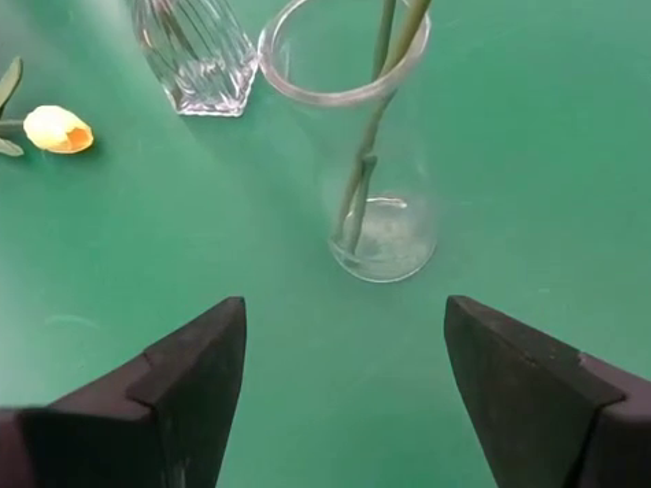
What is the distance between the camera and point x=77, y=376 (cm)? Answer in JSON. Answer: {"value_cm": 25.3}
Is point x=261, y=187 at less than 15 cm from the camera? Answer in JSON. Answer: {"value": false}
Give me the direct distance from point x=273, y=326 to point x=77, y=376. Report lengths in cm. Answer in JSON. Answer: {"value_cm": 12.2}
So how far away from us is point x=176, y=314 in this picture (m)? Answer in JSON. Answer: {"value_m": 0.255}
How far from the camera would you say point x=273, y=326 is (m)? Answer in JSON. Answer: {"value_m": 0.240}
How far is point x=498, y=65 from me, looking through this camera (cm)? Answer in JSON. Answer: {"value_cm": 27.2}
